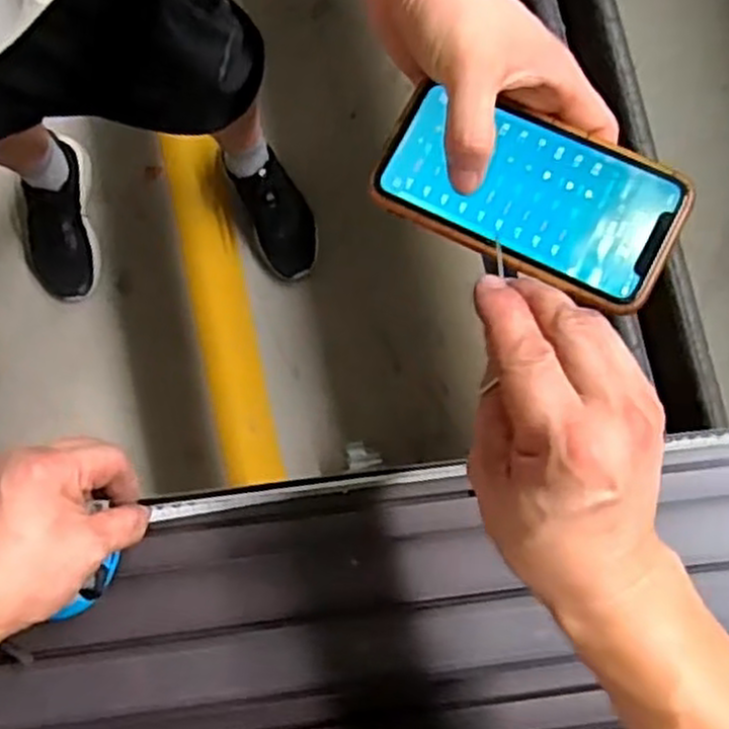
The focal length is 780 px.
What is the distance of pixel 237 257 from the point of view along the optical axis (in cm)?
146.3

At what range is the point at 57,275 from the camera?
4.712ft

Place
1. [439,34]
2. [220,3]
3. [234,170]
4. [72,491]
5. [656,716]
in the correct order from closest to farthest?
[656,716], [439,34], [72,491], [220,3], [234,170]

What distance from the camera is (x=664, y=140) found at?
5.353 feet

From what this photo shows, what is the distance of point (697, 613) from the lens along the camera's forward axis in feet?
1.105

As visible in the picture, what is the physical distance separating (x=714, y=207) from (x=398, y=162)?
4.398 ft

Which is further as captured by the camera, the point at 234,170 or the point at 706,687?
the point at 234,170

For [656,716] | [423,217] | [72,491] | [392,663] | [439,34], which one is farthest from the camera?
[392,663]

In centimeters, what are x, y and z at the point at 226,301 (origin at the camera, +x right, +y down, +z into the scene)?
(-25.2, -11.6, 147.2)

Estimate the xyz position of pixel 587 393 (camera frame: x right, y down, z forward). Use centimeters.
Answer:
(9.1, 1.2, 31.3)

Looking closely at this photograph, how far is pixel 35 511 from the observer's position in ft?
1.445

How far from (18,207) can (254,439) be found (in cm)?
58.7

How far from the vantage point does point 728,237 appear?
1.480 meters

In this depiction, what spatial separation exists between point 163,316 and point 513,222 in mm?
1141

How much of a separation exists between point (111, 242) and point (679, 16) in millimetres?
1262

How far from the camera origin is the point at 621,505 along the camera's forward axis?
0.317 meters

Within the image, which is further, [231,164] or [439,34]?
[231,164]

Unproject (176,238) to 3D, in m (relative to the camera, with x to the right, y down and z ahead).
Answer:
(-0.338, -0.228, 1.462)

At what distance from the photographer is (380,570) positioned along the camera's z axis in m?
0.529

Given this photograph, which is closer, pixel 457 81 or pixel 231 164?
pixel 457 81

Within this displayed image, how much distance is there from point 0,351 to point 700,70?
1.504 metres

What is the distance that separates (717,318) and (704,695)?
48.87 inches

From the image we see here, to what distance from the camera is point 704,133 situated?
1623mm
